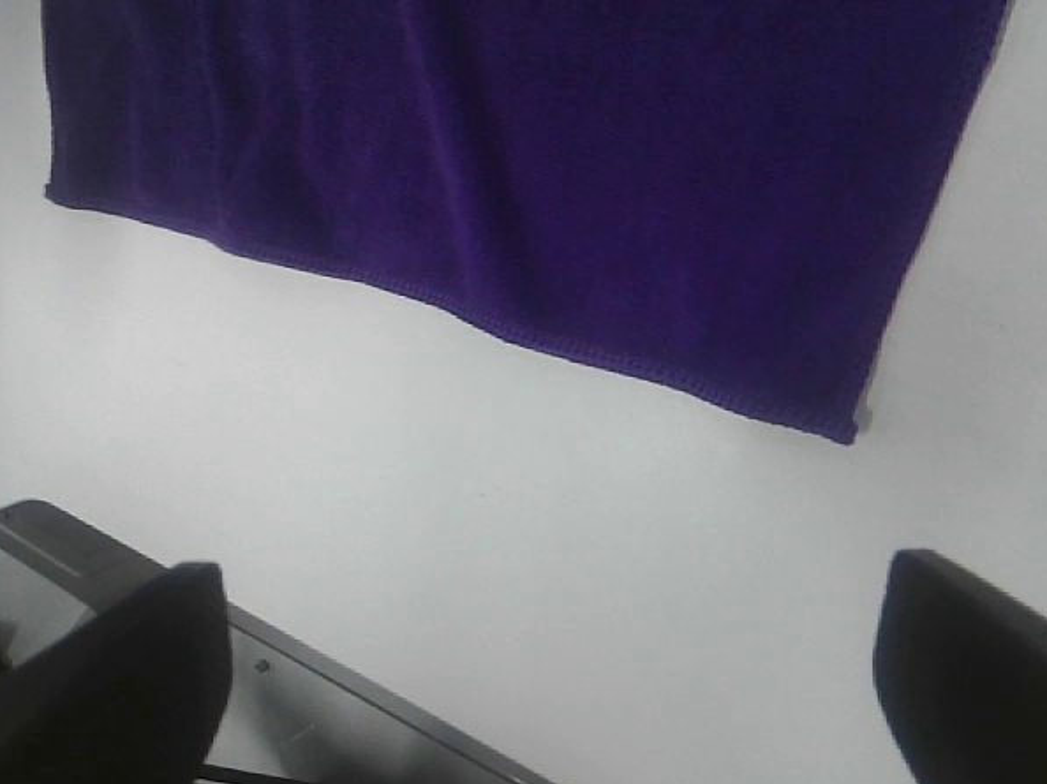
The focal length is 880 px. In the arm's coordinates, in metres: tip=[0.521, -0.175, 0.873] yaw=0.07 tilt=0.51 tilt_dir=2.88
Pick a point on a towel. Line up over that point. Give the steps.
Towel: pixel (513, 161)
Where the gripper would land: (766, 422)
Gap right in the picture ≈ -0.078 m
Gap up in the picture ≈ 0.069 m
Picture right, in the arm's axes = (cos(yaw), sin(yaw)) = (cos(0.07), sin(0.07)) = (0.998, 0.070)
Picture up, in the arm's axes = (-sin(yaw), cos(yaw)) = (-0.070, 0.998)
Move = gap right × picture right + gap up × picture up = -0.078 × (0.998, 0.070) + 0.069 × (-0.070, 0.998) = (-0.083, 0.063) m
New position = tip + move = (0.521, -0.175) + (-0.083, 0.063) = (0.438, -0.112) m
Length of the move = √((-0.083)² + 0.063²) = 0.104 m
Already lined up (within 0.02 m)? 0.104 ≥ 0.02, so no
